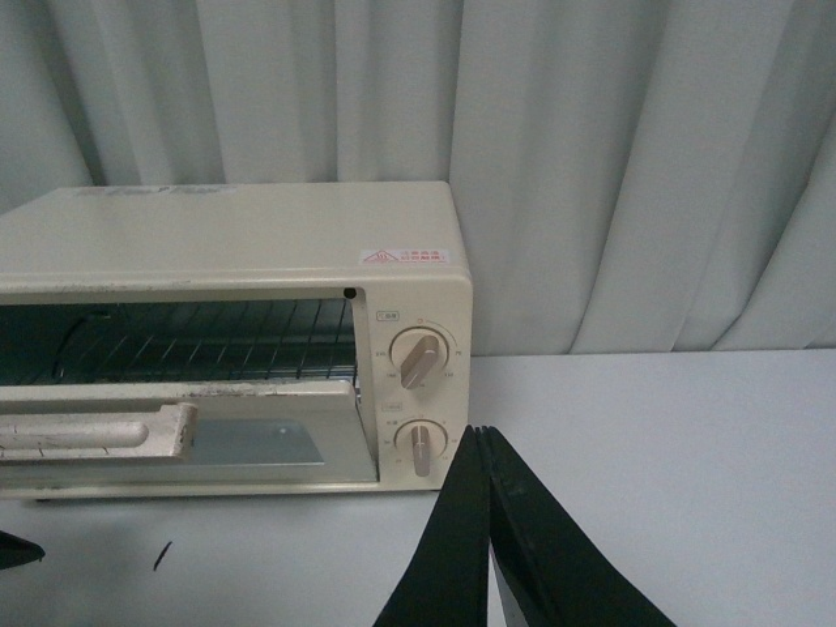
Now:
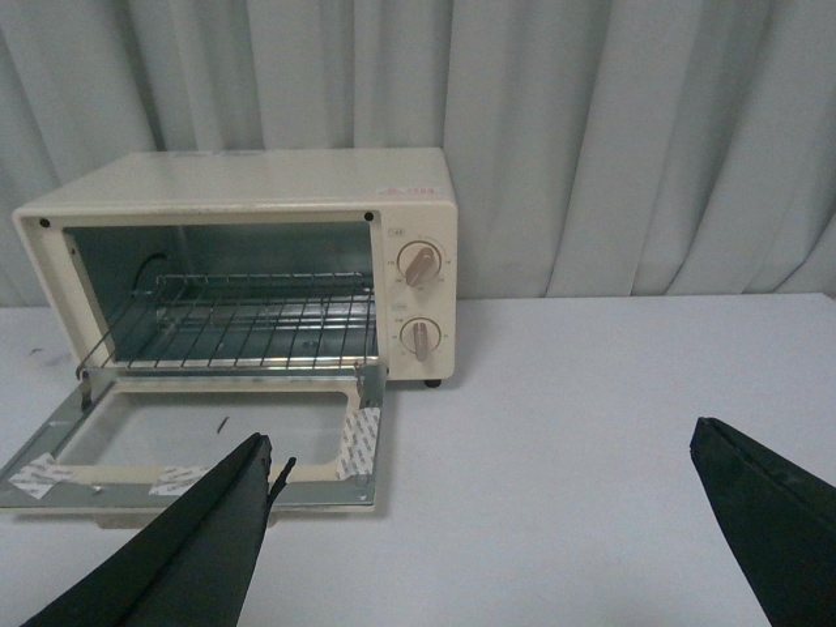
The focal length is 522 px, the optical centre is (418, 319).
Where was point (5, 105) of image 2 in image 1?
out of view
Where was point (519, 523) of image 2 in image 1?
hidden
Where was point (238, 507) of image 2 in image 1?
on the gripper
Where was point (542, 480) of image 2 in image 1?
hidden
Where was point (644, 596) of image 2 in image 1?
out of view
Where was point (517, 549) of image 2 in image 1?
hidden
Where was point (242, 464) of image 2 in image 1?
on the gripper
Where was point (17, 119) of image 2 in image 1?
out of view
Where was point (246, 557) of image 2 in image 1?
on the gripper
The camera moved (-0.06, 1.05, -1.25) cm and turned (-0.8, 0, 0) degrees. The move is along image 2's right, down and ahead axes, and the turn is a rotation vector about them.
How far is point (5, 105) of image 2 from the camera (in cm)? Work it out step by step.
In image 1: out of view, so can't triangulate
Depth ~ 54.0 cm
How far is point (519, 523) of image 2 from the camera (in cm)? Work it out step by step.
In image 1: hidden, so can't triangulate
Depth ~ 39.5 cm
